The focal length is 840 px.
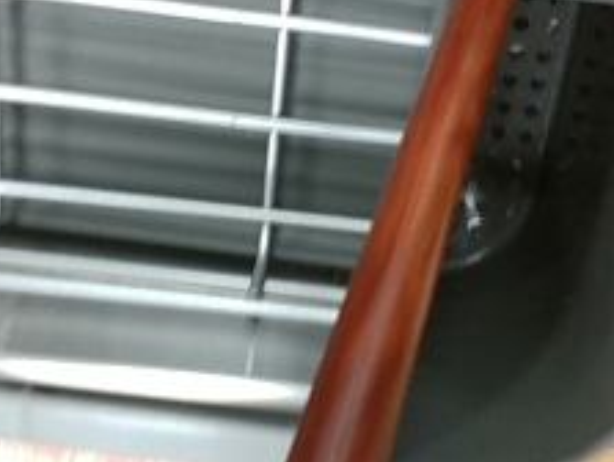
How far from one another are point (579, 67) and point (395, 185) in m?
0.137

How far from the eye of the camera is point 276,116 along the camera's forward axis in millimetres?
252

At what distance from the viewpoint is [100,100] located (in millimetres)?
250

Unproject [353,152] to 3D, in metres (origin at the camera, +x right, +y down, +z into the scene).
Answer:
(0.015, -0.025, 0.267)

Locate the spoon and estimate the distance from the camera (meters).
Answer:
(397,248), 0.106 meters

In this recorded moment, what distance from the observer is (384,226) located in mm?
108

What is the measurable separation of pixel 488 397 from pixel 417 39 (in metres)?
0.102

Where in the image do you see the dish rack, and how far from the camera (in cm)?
[117,116], 26.9 cm

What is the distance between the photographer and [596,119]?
8.43 inches

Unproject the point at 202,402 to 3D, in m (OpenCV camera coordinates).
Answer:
(-0.027, 0.044, 0.215)

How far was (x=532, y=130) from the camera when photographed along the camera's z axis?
244mm

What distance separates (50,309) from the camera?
0.766 feet

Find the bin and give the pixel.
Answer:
[571,171]

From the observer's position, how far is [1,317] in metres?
0.226

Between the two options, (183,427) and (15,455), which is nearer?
(183,427)

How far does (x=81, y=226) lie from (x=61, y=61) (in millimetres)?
54

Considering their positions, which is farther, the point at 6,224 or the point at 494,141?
the point at 6,224

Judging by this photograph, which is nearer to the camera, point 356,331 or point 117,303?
point 356,331

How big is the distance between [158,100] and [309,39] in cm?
5.2

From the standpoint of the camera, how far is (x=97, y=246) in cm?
27.6
